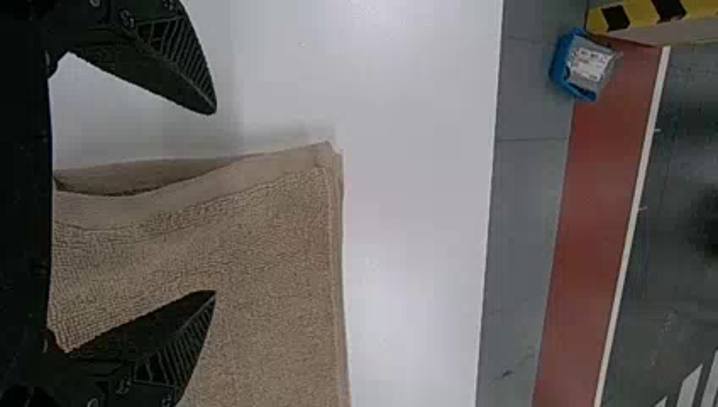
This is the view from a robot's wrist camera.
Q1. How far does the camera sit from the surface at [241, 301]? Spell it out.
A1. twenty-two centimetres

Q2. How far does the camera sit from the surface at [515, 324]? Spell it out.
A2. one hundred eighty-seven centimetres

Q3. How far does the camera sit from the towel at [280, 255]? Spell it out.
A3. twenty-three centimetres

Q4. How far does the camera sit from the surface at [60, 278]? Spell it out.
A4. sixteen centimetres

